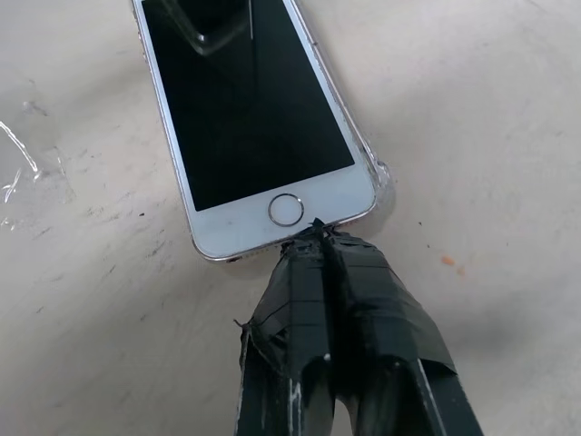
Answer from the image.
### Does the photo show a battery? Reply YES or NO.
NO

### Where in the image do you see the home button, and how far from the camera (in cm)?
[286, 209], 11.1 cm

